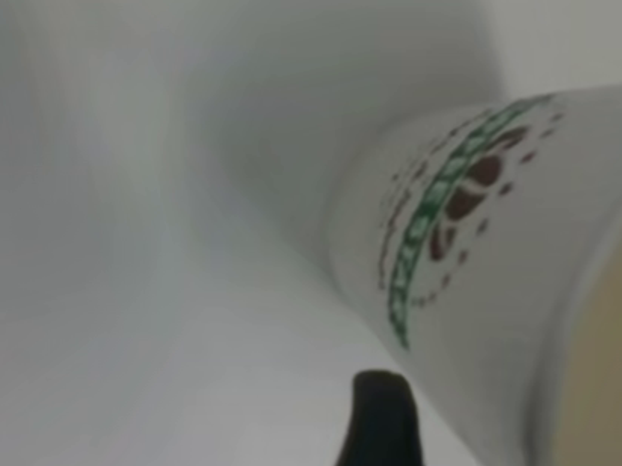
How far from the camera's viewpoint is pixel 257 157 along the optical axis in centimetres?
24.0

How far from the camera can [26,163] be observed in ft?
0.727

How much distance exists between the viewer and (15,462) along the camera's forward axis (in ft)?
0.769

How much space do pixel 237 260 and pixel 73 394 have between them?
0.178ft

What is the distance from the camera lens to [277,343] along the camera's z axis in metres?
0.251

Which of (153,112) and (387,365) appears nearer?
(153,112)

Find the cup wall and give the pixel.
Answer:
[477,278]

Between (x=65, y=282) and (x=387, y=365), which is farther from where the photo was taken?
(x=387, y=365)

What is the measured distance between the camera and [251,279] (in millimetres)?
246

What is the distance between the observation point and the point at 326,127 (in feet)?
0.802

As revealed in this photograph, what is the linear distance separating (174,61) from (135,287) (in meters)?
0.058

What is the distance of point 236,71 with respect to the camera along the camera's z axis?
234mm

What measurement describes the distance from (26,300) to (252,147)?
0.069 metres

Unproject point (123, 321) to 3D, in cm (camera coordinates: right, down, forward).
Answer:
(-4.8, 2.3, 23.7)

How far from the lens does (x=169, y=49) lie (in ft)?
0.746

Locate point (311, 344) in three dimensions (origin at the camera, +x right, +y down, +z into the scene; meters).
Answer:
(0.000, 0.031, 0.255)

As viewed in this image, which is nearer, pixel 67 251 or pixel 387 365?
pixel 67 251
